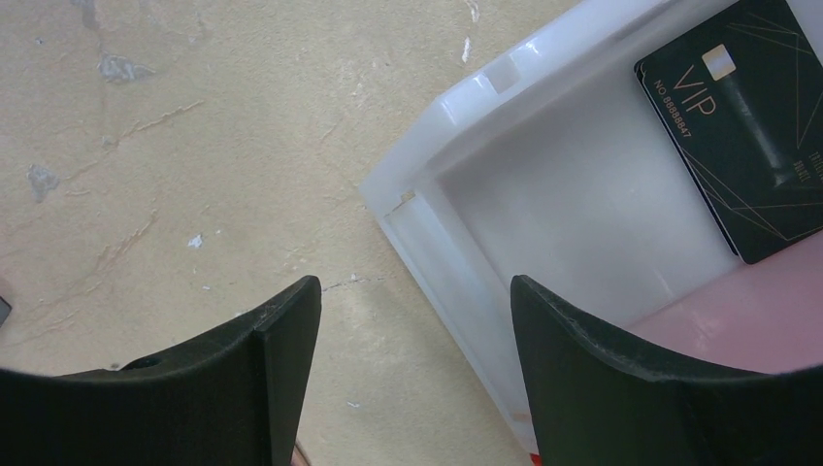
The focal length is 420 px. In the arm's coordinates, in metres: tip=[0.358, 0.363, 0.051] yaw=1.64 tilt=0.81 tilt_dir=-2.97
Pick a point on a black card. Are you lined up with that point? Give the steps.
Black card: at (733, 80)
Going straight down, the gripper lands at: (418, 278)
Gap right in the image ≈ 0.118 m
Gap up in the image ≈ 0.074 m
Image right, in the arm's axes = (cos(yaw), sin(yaw)) = (cos(1.64), sin(1.64)) = (-0.069, 0.998)
Image up, in the arm's axes = (-sin(yaw), cos(yaw)) = (-0.998, -0.069)
Move = gap right × image right + gap up × image up = 0.118 × (-0.069, 0.998) + 0.074 × (-0.998, -0.069) = (-0.082, 0.113) m
Target = tip + move = (0.358, 0.363) + (-0.082, 0.113) = (0.276, 0.476) m
Distance to move = √((-0.082)² + 0.113²) = 0.140 m
Lined up (within 0.02 m)? 0.140 ≥ 0.02, so no
